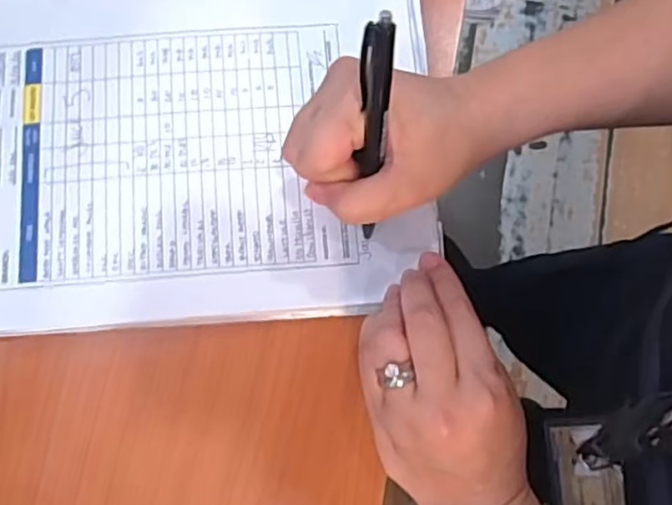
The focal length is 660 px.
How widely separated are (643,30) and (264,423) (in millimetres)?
275

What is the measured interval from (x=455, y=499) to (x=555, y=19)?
130.5 centimetres

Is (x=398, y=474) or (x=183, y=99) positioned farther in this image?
(x=183, y=99)

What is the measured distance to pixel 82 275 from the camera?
352 millimetres

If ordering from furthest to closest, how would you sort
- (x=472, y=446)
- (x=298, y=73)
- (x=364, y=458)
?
(x=298, y=73) > (x=364, y=458) > (x=472, y=446)

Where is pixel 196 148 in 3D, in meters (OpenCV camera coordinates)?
(-0.079, -0.059, 0.369)

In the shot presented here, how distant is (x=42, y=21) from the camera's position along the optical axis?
0.387 meters

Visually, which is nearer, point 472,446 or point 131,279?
point 472,446

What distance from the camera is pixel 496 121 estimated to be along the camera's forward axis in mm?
324

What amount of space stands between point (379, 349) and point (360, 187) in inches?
3.06

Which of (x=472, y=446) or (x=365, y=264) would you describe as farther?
(x=365, y=264)

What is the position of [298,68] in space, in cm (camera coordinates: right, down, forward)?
(-2.2, -10.8, 38.5)

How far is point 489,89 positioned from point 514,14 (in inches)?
46.54

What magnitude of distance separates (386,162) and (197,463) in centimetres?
18.0

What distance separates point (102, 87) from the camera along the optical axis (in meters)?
0.377

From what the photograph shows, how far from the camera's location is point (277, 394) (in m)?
0.351

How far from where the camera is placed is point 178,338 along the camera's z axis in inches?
14.11

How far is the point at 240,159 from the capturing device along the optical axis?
370mm

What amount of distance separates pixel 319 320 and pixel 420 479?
9.7cm

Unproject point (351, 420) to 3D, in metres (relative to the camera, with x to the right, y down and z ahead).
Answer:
(0.008, 0.089, 0.350)

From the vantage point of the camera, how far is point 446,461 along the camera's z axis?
0.314 m

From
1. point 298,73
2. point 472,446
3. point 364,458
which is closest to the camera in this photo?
point 472,446

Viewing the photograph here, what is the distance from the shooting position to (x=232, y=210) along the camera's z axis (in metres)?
0.363
